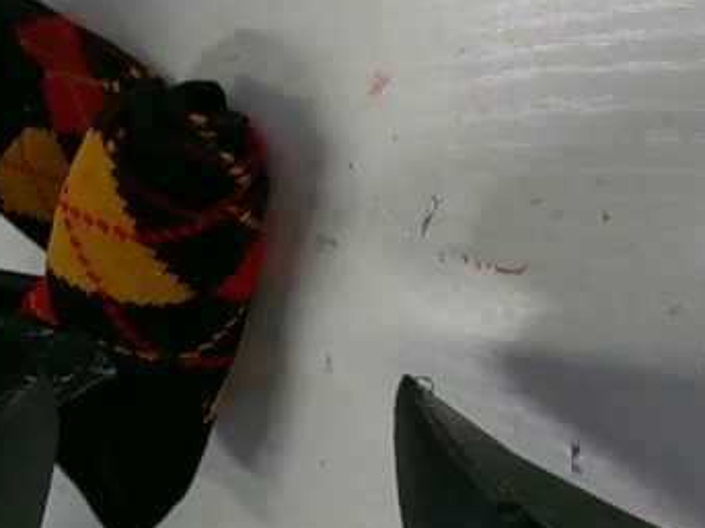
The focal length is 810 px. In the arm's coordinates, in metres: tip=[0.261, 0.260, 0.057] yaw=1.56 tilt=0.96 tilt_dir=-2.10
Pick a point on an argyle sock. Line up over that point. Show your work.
Argyle sock: at (149, 231)
Going straight down, the gripper lands at: (388, 332)
Offset right in the picture ≈ -0.039 m
Offset up in the picture ≈ 0.021 m
Picture right, in the arm's axes = (cos(yaw), sin(yaw)) = (cos(1.56), sin(1.56)) = (0.011, 1.000)
Picture up, in the arm's axes = (-sin(yaw), cos(yaw)) = (-1.000, 0.011)
Move = offset right * picture right + offset up * picture up = -0.039 * (0.011, 1.000) + 0.021 * (-1.000, 0.011) = (-0.021, -0.039) m
Goal = tip + move = (0.261, 0.260) + (-0.021, -0.039) = (0.240, 0.221) m
Length of the move = sqrt((-0.021)^2 + (-0.039)^2) = 0.044 m
Lined up before moving (within 0.02 m)? 0.044 >= 0.02, so no
